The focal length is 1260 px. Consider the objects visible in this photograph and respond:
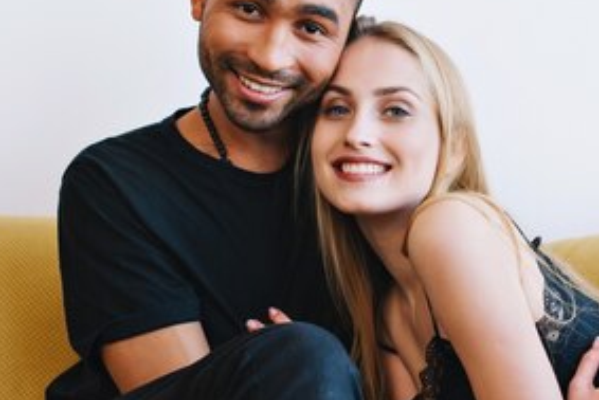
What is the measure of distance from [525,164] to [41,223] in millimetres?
772

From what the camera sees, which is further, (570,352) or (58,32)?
(58,32)

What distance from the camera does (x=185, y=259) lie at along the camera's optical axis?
5.03 ft

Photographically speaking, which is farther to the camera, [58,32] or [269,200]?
[58,32]

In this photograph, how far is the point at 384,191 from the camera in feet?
4.93

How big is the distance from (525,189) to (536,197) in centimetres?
2

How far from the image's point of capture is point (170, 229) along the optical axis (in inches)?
60.8

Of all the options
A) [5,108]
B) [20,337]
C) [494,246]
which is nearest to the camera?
[494,246]

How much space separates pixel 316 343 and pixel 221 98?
0.57 meters

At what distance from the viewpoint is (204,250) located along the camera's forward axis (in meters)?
1.56

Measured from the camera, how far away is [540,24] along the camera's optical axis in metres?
2.04

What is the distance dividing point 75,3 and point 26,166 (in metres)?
0.28

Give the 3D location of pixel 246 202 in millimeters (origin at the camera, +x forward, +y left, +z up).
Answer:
(1602, 66, -3)

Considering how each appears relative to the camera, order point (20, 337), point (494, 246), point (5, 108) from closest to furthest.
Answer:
1. point (494, 246)
2. point (20, 337)
3. point (5, 108)

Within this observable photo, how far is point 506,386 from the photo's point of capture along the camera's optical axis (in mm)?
1335

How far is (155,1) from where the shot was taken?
2.11 meters

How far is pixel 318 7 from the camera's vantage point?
1563 mm

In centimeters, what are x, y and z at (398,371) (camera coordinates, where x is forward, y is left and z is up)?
(159, -13, -22)

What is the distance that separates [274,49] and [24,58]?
0.73m

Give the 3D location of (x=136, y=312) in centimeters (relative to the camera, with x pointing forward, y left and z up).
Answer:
(147, 19, -13)

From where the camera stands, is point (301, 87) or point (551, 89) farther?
point (551, 89)

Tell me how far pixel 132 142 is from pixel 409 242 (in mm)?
403

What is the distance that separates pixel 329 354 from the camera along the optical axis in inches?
43.3
